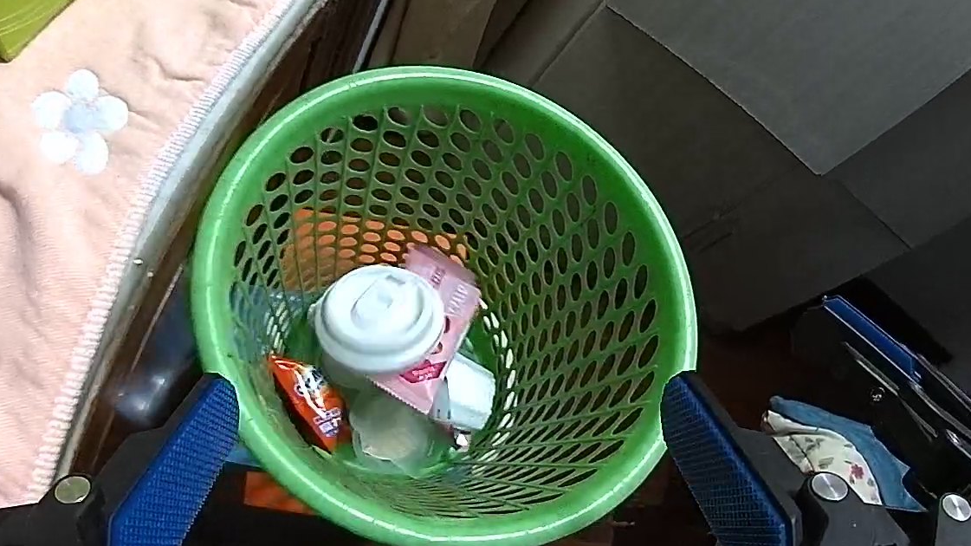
Would the round white plastic lid at (x=377, y=321) go between two walls 3.8 centimetres apart? True or false? Answer: false
Which is closest to the camera between the pink snack wrapper and the round white plastic lid at (x=377, y=321)? Answer: the round white plastic lid
